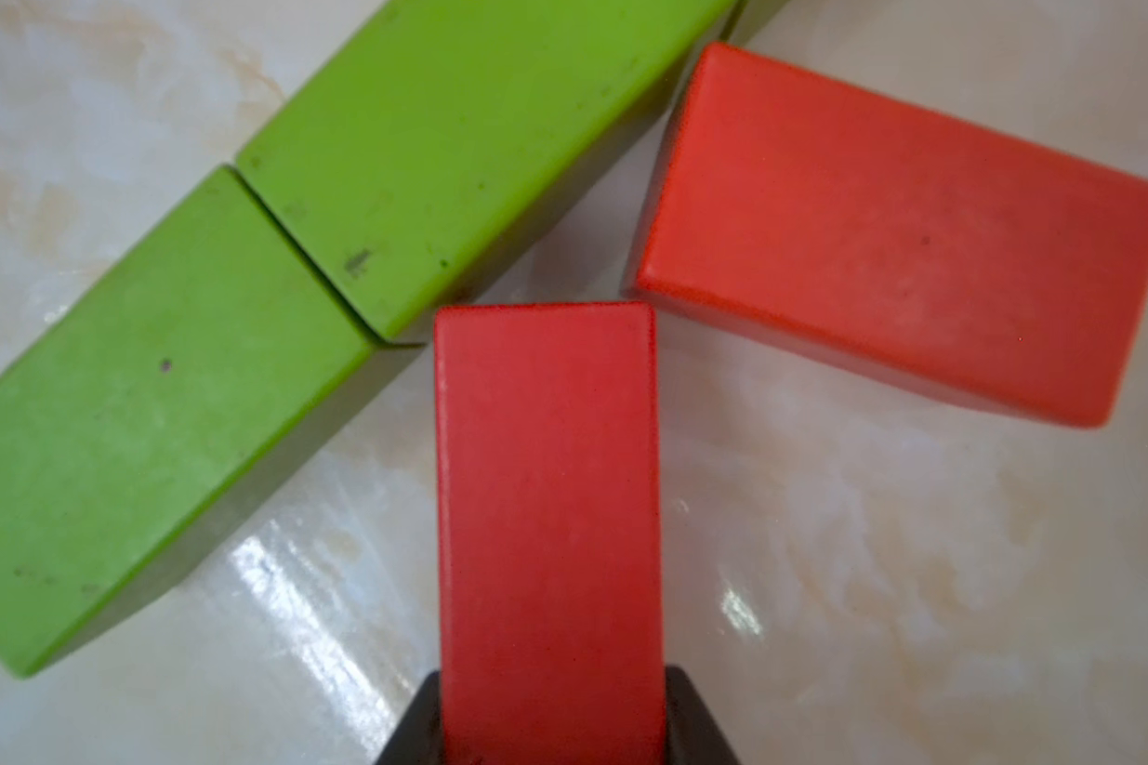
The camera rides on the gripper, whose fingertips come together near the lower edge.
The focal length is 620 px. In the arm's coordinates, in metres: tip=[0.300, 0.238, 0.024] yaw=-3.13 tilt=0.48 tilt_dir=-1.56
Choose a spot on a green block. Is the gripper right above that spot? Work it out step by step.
Green block: at (508, 74)
Where the gripper would land: (548, 710)
Offset right in the picture ≈ -0.006 m
Offset up in the picture ≈ 0.083 m
Picture right, in the arm's axes = (cos(yaw), sin(yaw)) = (cos(-3.13), sin(-3.13)) = (-1.000, -0.012)
Picture up, in the arm's axes = (-sin(yaw), cos(yaw)) = (0.012, -1.000)
Move = offset right × picture right + offset up × picture up = -0.006 × (-1.000, -0.012) + 0.083 × (0.012, -1.000) = (0.007, -0.083) m
Target = tip + move = (0.300, 0.238) + (0.007, -0.083) = (0.307, 0.155) m
Length of the move = √(0.007² + (-0.083)²) = 0.083 m
Lined up (within 0.02 m)? 0.083 ≥ 0.02, so no
